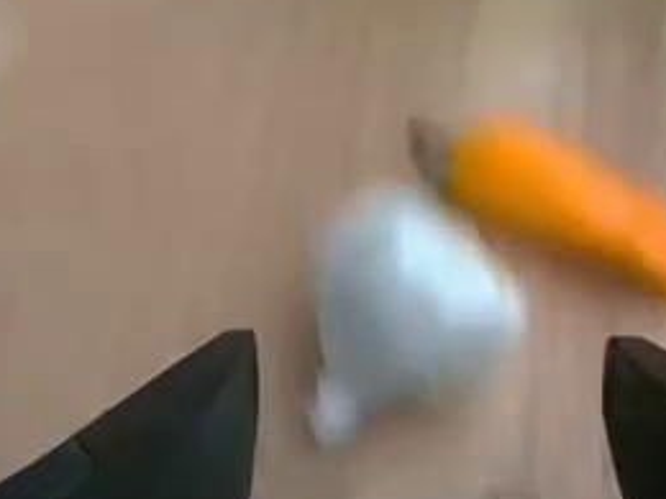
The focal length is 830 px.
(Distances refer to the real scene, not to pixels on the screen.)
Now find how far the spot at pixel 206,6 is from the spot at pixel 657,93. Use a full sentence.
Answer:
The spot at pixel 657,93 and the spot at pixel 206,6 sit about 10.0 cm from each other.
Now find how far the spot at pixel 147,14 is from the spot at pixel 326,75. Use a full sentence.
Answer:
The spot at pixel 326,75 and the spot at pixel 147,14 sit about 4.3 cm from each other.
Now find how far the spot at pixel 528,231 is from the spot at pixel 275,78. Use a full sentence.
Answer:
The spot at pixel 275,78 and the spot at pixel 528,231 sit about 6.2 cm from each other.
